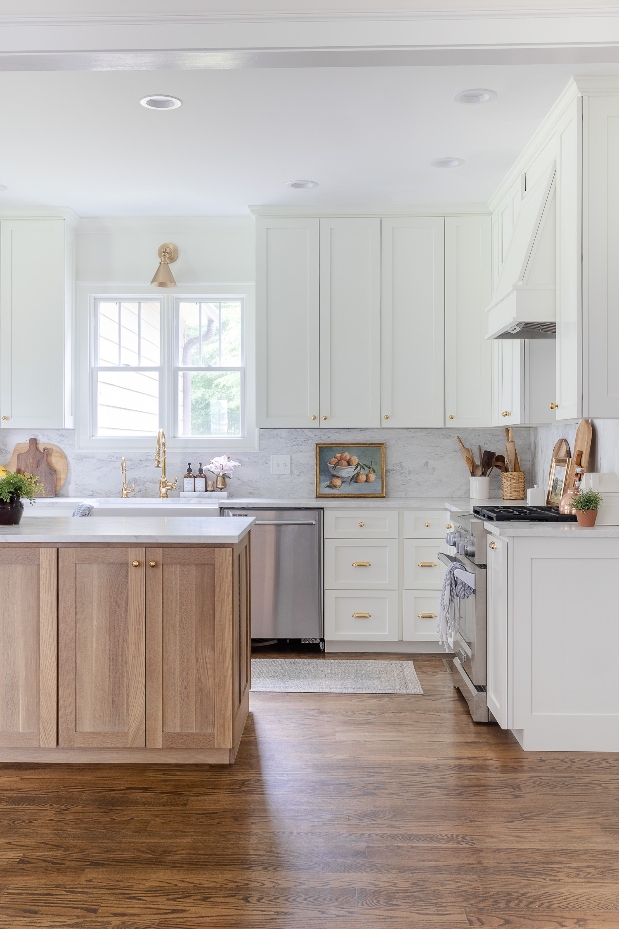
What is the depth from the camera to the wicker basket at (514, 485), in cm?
456.6
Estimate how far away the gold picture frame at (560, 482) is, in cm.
401.2
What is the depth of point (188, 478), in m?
4.922
